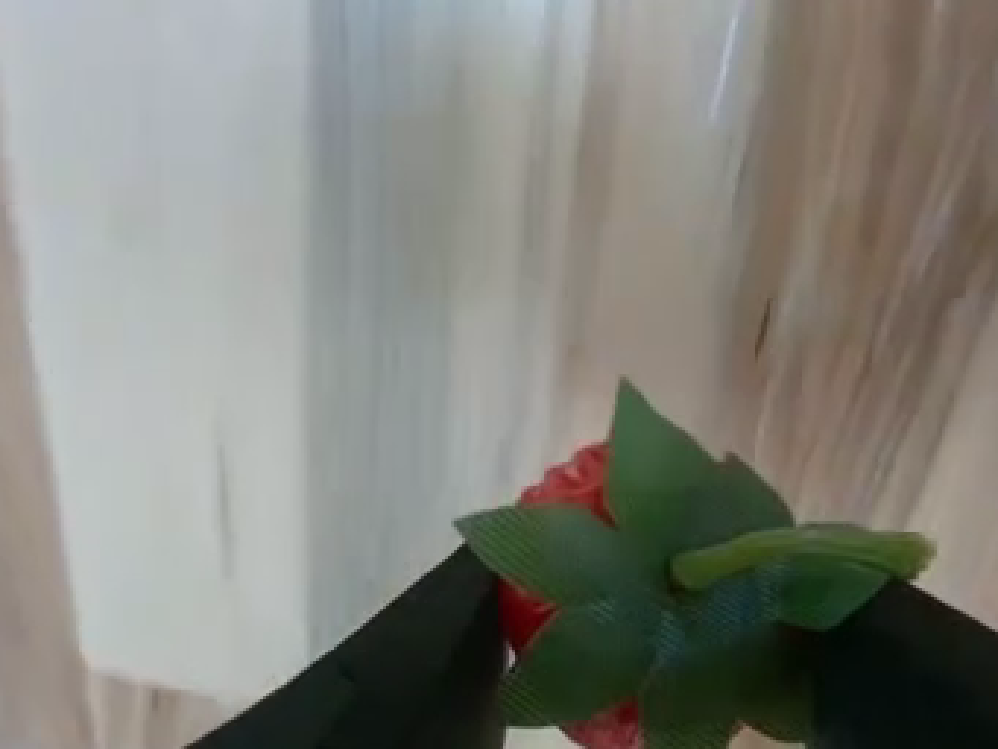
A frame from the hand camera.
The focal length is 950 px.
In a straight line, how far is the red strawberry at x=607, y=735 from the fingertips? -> 0.02 metres
